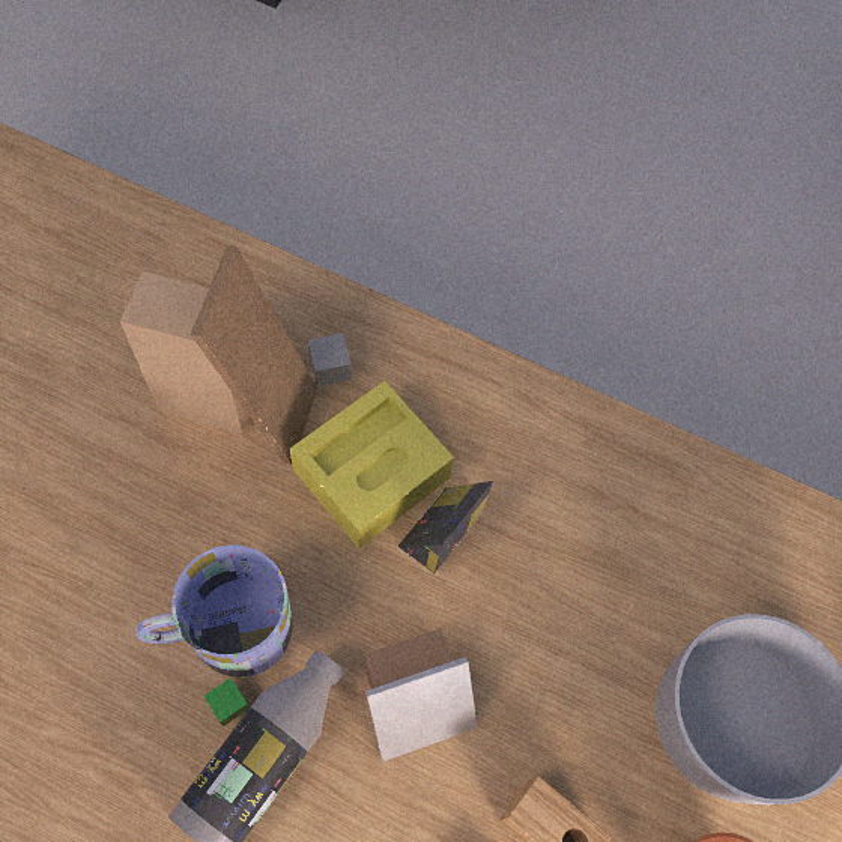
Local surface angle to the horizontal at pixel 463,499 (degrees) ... 65 degrees
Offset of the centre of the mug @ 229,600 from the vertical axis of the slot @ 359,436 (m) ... 0.185 m
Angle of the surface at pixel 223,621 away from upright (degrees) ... 90 degrees
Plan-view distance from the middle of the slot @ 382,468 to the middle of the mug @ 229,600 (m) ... 0.173 m
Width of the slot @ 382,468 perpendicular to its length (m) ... 0.022 m
